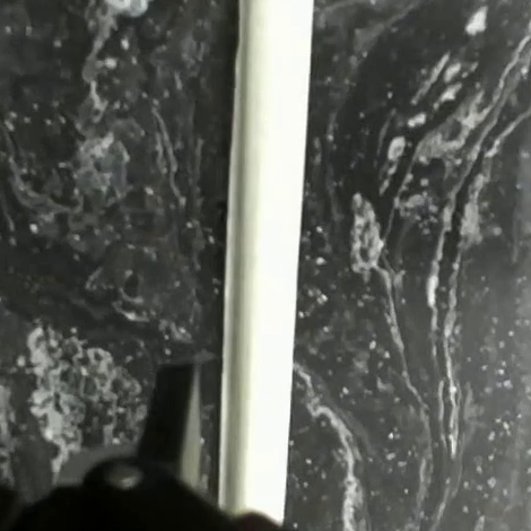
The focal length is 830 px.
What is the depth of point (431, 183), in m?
0.200
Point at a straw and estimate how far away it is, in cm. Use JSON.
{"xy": [270, 175], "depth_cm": 19.4}
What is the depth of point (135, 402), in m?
0.222
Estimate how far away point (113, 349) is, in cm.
21.8
